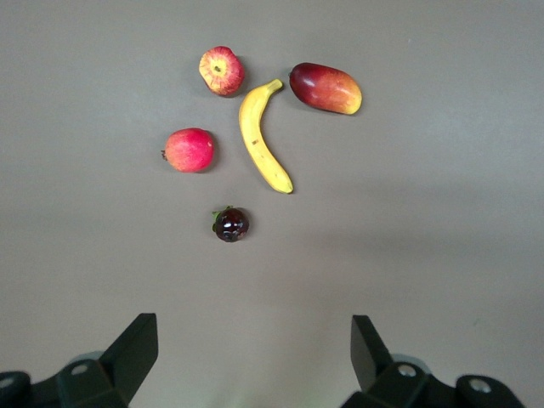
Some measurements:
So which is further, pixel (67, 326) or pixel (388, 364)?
pixel (67, 326)
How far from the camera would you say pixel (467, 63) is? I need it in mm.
approx. 539 millimetres
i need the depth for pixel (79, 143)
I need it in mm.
approx. 602 millimetres
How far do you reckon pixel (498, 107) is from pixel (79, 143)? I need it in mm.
approx. 740 millimetres
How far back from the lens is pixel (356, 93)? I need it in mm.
approx. 519 millimetres
